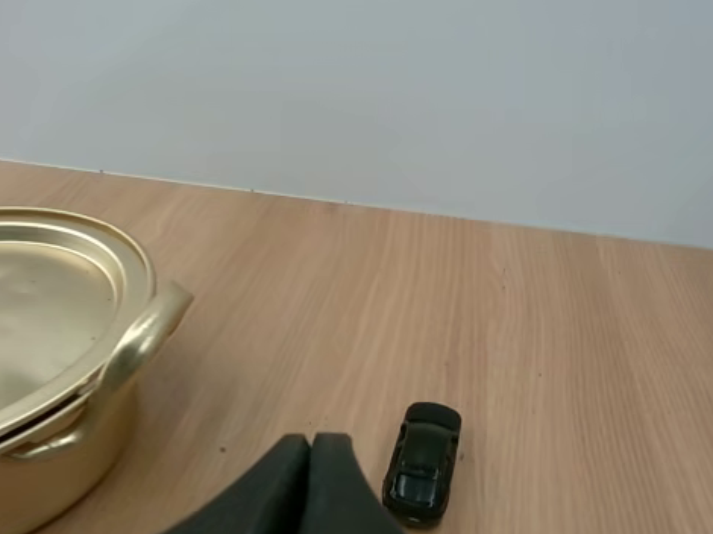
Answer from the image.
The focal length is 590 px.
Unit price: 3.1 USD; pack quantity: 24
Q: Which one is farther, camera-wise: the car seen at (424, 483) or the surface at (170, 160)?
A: The surface at (170, 160)
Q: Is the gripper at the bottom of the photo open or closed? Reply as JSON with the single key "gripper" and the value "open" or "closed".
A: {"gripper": "closed"}
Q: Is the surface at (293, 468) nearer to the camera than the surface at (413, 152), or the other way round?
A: The surface at (293, 468)
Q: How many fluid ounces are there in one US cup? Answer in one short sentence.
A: One US cup holds 8 US fluid ounces.
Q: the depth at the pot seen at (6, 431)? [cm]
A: 18.6 cm
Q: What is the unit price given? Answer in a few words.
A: 3.1 USD
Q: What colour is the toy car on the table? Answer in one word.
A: Black
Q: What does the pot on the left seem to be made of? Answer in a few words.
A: Shiny metal
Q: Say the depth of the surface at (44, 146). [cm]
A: 52.7 cm
